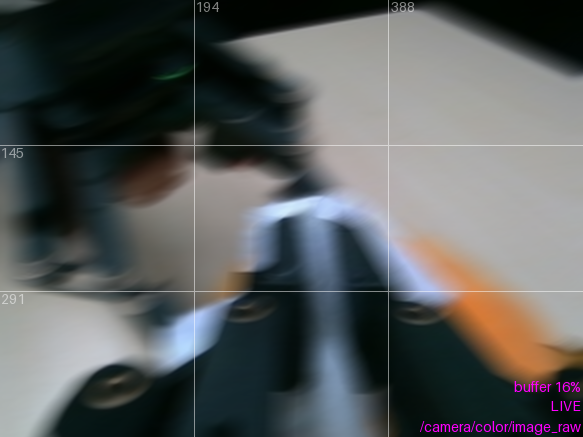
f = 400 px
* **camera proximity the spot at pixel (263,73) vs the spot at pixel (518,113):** spot at pixel (263,73)
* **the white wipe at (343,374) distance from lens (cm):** 7.6
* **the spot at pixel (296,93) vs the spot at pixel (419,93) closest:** spot at pixel (296,93)
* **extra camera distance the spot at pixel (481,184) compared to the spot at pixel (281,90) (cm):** 17.0
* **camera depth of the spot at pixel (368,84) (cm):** 43.3
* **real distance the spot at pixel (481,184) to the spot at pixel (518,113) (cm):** 13.4
